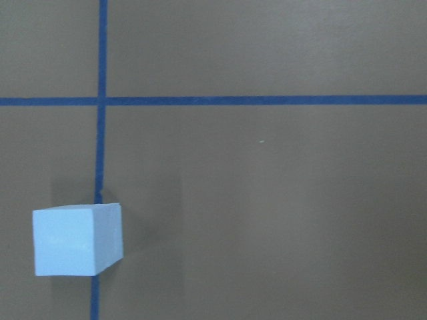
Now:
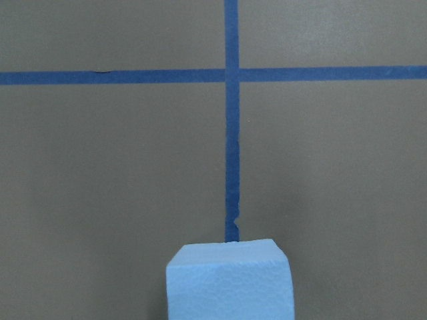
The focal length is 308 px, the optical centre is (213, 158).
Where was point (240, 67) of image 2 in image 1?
[106, 96]
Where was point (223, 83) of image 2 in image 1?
[95, 106]
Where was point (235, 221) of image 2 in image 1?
[100, 192]
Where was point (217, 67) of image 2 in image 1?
[91, 96]
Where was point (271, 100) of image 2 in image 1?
[124, 117]
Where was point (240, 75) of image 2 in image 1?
[106, 101]
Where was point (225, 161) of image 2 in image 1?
[95, 155]
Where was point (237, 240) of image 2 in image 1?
[101, 203]
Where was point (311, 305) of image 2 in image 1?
[142, 242]
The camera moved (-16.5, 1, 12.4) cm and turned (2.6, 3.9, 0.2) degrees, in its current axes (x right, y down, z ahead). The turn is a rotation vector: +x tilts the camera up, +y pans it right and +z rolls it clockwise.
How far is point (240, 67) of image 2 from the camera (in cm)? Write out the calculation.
Match in image 1: (106, 96)
Lens distortion: small
Corrected for the turn = (106, 96) rotated by (-2.6, -3.9, -0.2) degrees = (83, 109)
Parallax in x = 83 − 240 = -157 px
Pixels from centre = 83 − 213 = -130 px
Depth = (focal length × move right − pixels from centre × move ahead) ÷ parallax = (308 × (-16.5) − (-130) × 12.4) ÷ (-157) = (-5082 − (-1612)) ÷ (-157) = -3470 ÷ (-157) = 22.1 cm
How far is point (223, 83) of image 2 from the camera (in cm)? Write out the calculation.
Match in image 1: (95, 106)
Lens distortion: small
Corrected for the turn = (95, 106) rotated by (-2.6, -3.9, -0.2) degrees = (71, 119)
Parallax in x = 71 − 223 = -152 px
Pixels from centre = 71 − 213 = -142 px
Depth = (focal length × move right − pixels from centre × move ahead) ÷ parallax = (308 × (-16.5) − (-142) × 12.4) ÷ (-152) = (-5082 − (-1760.8)) ÷ (-152) = -3321.2 ÷ (-152) = 21.8 cm
